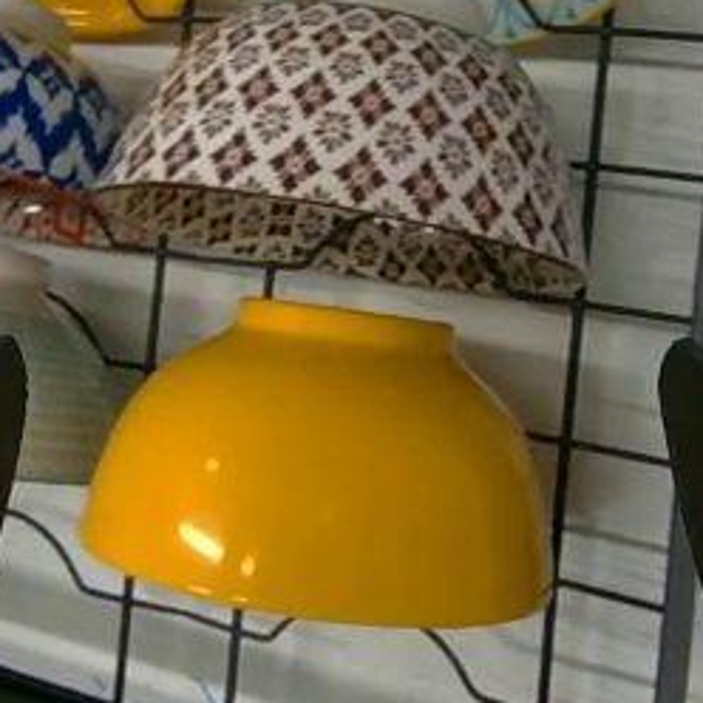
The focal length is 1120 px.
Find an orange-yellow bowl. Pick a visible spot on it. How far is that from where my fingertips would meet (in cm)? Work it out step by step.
Where the fingertips would meet: at (341, 364), depth ≈ 14.9 cm
Orange-yellow bowl: at (316, 469), depth ≈ 21.7 cm
Forward = object depth - fingertip depth = 21.7 - 14.9 = 6.8 cm
Right of the fingertips ≈ -0.6 cm
Down from the fingertips ≈ 2.9 cm
Straight-line distance = √(forward² + right² + down²) = √(6.8² + (-0.6)² + 2.9²) = 7.4 cm
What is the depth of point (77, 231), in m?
0.357
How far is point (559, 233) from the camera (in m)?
0.228
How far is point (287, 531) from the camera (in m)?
0.212
